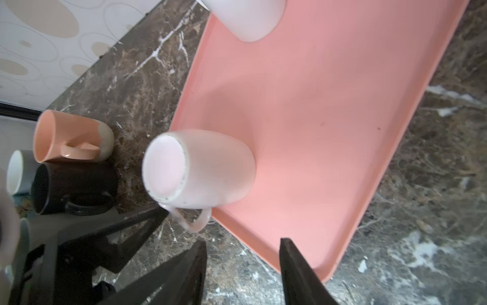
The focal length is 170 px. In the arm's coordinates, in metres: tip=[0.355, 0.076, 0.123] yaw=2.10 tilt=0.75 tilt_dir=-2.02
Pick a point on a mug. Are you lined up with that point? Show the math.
Mug: pixel (198, 165)
Spot straight below the gripper: (286, 211)
Offset right in the picture ≈ -0.047 m
Offset up in the picture ≈ 0.044 m
Picture right, in the arm's axes = (cos(yaw), sin(yaw)) = (cos(2.10), sin(2.10)) = (-0.505, 0.863)
Picture up, in the arm's axes = (-sin(yaw), cos(yaw)) = (-0.863, -0.505)
Move = offset right * picture right + offset up * picture up = -0.047 * (-0.505, 0.863) + 0.044 * (-0.863, -0.505) = (-0.014, -0.063) m
Target = tip + move = (0.355, 0.076) + (-0.014, -0.063) = (0.341, 0.013) m
Length of the move = sqrt((-0.014)^2 + (-0.063)^2) = 0.065 m
Lined up (within 0.02 m)? 0.065 >= 0.02, so no
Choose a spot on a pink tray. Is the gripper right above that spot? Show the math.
Pink tray: pixel (315, 93)
Spot straight below the gripper: (286, 211)
Offset right in the picture ≈ 0.036 m
Offset up in the picture ≈ 0.121 m
Picture right, in the arm's axes = (cos(yaw), sin(yaw)) = (cos(2.10), sin(2.10)) = (-0.505, 0.863)
Picture up, in the arm's axes = (-sin(yaw), cos(yaw)) = (-0.863, -0.505)
Move = offset right * picture right + offset up * picture up = 0.036 * (-0.505, 0.863) + 0.121 * (-0.863, -0.505) = (-0.123, -0.030) m
Target = tip + move = (0.355, 0.076) + (-0.123, -0.030) = (0.232, 0.046) m
Length of the move = sqrt((-0.123)^2 + (-0.030)^2) = 0.127 m
Lined up (within 0.02 m)? 0.127 >= 0.02, so no
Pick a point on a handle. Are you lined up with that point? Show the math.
Handle: pixel (83, 151)
Spot straight below the gripper: (286, 211)
Offset right in the picture ≈ -0.323 m
Offset up in the picture ≈ 0.074 m
Picture right, in the arm's axes = (cos(yaw), sin(yaw)) = (cos(2.10), sin(2.10)) = (-0.505, 0.863)
Picture up, in the arm's axes = (-sin(yaw), cos(yaw)) = (-0.863, -0.505)
Move = offset right * picture right + offset up * picture up = -0.323 * (-0.505, 0.863) + 0.074 * (-0.863, -0.505) = (0.099, -0.316) m
Target = tip + move = (0.355, 0.076) + (0.099, -0.316) = (0.454, -0.240) m
Length of the move = sqrt(0.099^2 + (-0.316)^2) = 0.331 m
Lined up (within 0.02 m)? 0.331 >= 0.02, so no
